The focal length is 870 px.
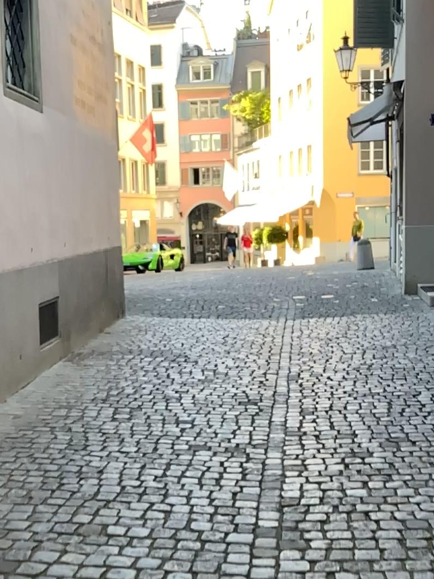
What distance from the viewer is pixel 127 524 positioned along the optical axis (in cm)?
357

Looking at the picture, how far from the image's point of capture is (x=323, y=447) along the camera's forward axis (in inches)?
184

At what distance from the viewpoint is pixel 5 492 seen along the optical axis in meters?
3.98

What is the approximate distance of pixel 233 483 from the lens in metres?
4.11

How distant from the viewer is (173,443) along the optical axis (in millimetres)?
4822

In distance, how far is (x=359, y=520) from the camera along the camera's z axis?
141 inches

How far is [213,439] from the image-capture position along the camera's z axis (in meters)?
4.89
